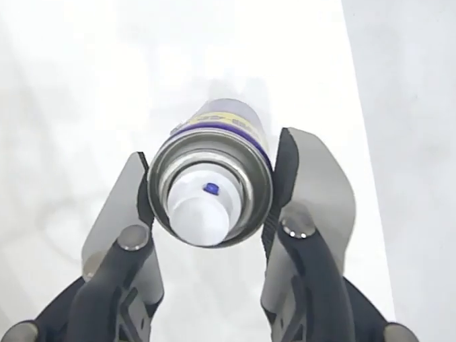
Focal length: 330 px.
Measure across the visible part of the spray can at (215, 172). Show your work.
Real size ≈ 3.7 cm
Endpoints: (148, 172), (270, 172)
Apparent size = 270 − 148 = 122 px
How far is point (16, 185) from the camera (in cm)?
23.6
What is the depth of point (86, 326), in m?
0.07
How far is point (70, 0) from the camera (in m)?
0.19
